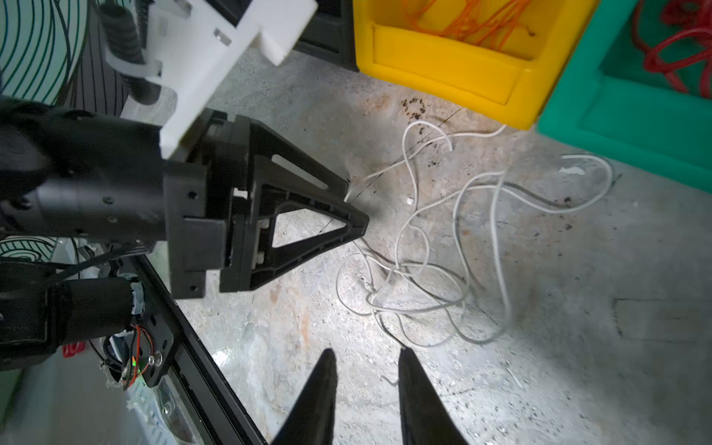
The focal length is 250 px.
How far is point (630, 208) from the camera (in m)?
0.130
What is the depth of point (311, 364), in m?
0.203
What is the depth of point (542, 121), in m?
0.122
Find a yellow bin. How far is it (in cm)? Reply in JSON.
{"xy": [500, 82], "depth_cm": 12.7}
